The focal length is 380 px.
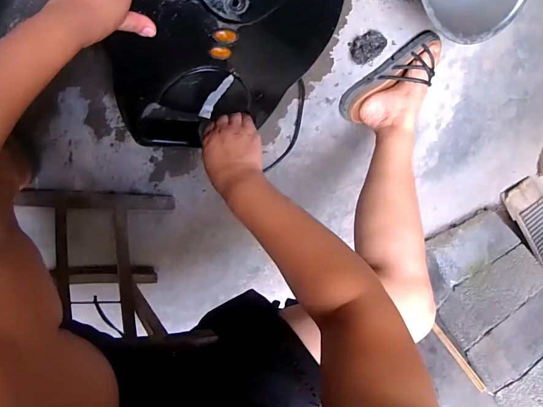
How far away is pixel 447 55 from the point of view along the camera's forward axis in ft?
2.366

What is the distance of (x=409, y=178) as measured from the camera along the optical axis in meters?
0.600

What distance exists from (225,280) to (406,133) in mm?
576

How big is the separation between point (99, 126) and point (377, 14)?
0.510 metres

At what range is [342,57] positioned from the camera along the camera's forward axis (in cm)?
62.5

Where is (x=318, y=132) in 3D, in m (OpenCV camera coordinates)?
(0.092, -0.139, 0.728)

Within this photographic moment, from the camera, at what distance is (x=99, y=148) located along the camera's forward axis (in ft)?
1.859

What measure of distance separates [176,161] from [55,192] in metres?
0.226

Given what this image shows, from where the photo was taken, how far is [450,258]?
117.0 centimetres

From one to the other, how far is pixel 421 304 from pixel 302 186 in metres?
0.409

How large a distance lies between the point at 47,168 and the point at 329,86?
513 mm

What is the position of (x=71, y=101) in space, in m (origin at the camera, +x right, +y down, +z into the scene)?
(-0.297, -0.145, 0.491)

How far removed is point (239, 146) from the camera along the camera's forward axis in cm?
47.0

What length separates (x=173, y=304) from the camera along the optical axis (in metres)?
0.938

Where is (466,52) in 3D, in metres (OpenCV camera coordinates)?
(0.454, -0.341, 0.742)

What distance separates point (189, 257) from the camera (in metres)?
0.845

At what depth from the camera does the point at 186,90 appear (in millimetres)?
439
